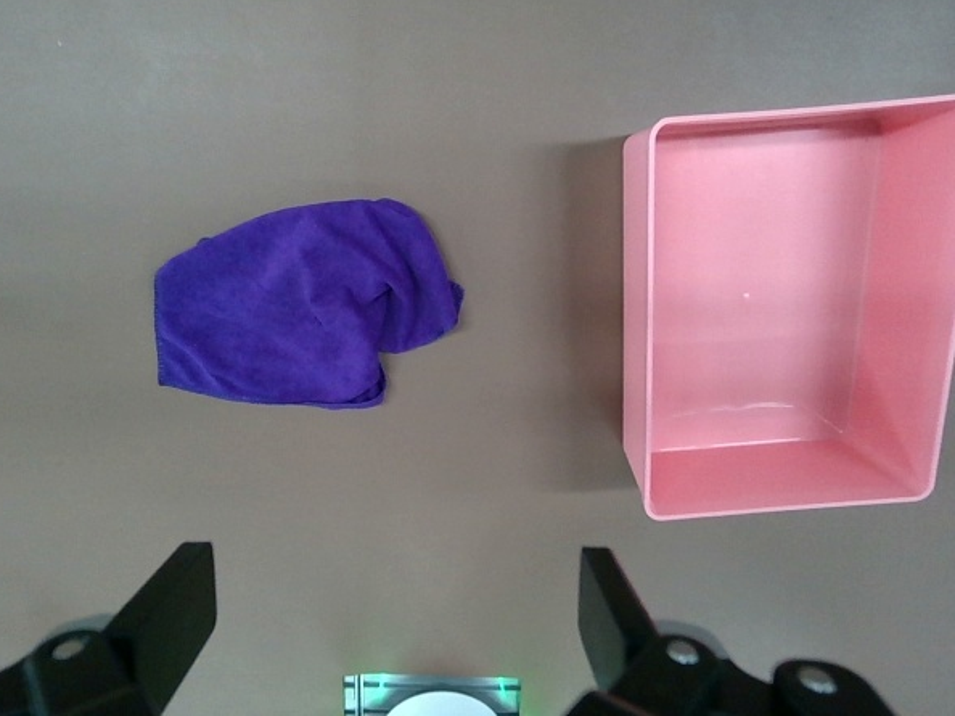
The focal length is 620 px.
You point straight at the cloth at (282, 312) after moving 5.3 inches left and 1.2 inches up.
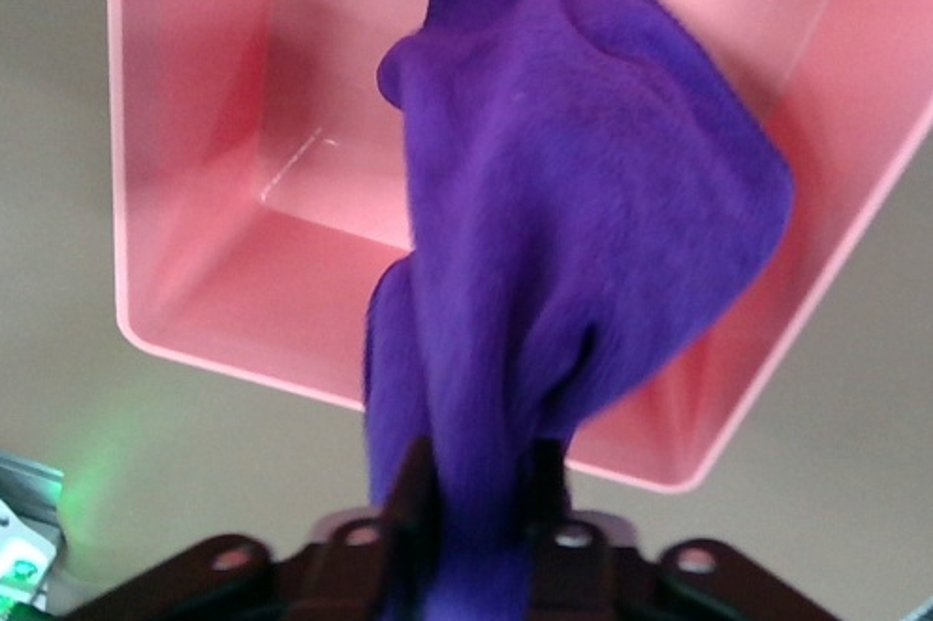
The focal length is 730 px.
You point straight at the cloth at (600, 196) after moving 1.0 inches right and 2.5 inches up.
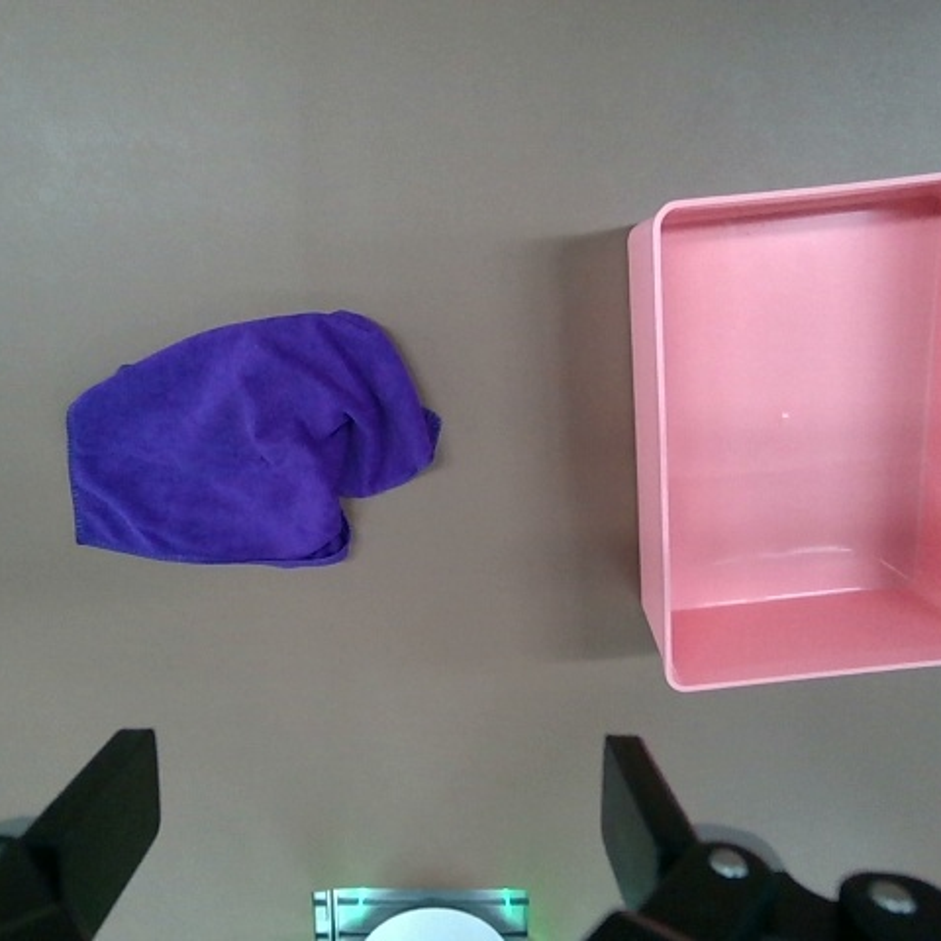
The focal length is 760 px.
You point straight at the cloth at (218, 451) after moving 6.0 inches left and 1.1 inches up.
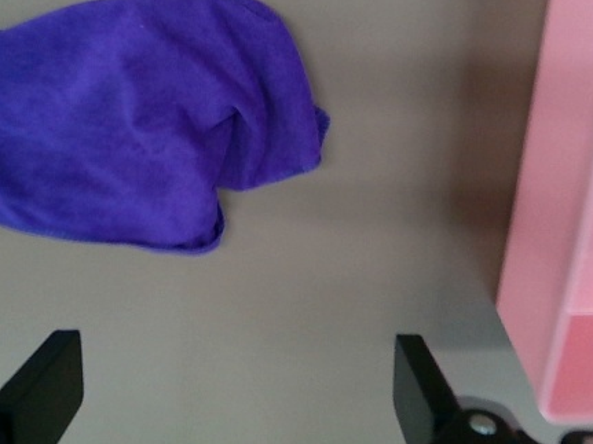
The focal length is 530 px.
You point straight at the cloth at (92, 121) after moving 4.6 inches left and 2.2 inches up.
